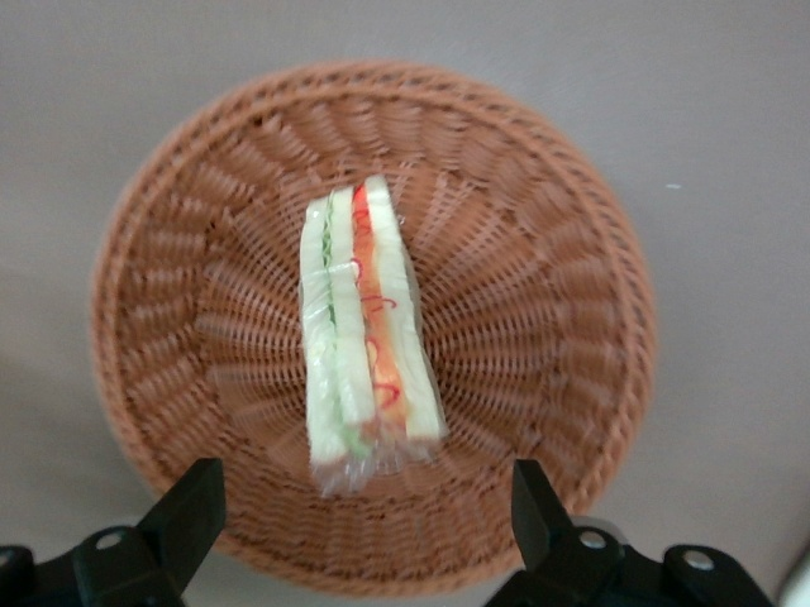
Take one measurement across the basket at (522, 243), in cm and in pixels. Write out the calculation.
Physical size ≈ 28.6 cm
Edge pixels: (93, 328), (653, 328)
Apparent size = 653 - 93 = 560 px
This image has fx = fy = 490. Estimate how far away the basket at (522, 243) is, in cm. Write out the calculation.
Depth = focal length * physical size / apparent size = 490 * 28.6 / 560 = 25.0 cm
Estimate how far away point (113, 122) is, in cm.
28.6
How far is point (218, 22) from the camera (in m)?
0.27
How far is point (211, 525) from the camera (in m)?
0.14
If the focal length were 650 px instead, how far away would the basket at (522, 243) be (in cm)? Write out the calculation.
Depth = focal length * physical size / apparent size = 650 * 28.6 / 560 = 33.2 cm
